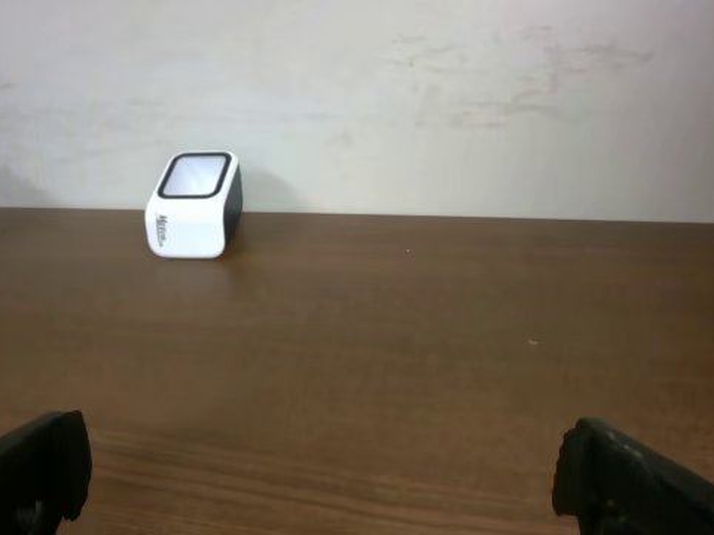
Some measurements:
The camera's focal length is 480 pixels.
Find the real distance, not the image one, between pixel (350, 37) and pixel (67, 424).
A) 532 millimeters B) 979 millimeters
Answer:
A) 532 millimeters
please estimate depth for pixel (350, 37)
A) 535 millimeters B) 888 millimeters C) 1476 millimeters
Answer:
A) 535 millimeters
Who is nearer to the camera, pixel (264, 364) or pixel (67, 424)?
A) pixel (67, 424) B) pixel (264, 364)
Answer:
A) pixel (67, 424)
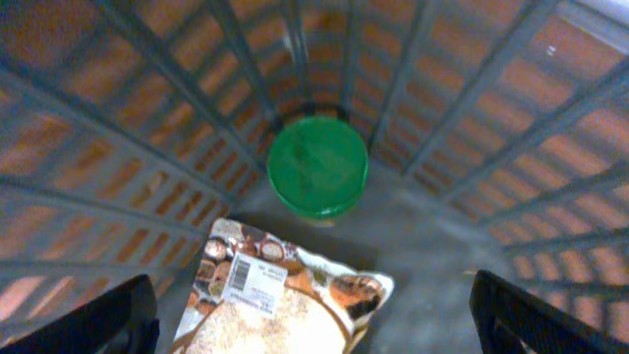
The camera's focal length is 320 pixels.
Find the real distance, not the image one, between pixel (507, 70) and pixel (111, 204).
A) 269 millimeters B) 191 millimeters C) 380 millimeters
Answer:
B) 191 millimeters
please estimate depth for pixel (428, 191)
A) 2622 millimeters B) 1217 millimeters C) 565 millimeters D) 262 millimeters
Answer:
D) 262 millimeters
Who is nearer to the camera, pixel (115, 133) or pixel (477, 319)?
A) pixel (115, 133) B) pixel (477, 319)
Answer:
B) pixel (477, 319)
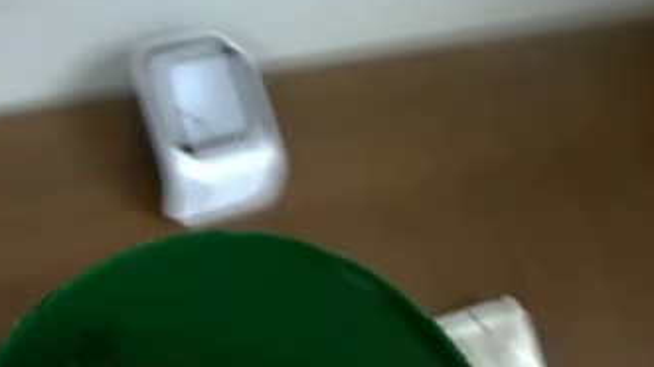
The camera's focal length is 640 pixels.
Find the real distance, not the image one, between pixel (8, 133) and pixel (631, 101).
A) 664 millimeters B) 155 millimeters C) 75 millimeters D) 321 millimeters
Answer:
A) 664 millimeters
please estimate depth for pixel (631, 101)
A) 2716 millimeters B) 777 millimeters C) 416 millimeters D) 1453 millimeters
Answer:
B) 777 millimeters
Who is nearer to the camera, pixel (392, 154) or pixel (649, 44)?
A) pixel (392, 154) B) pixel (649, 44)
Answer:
A) pixel (392, 154)
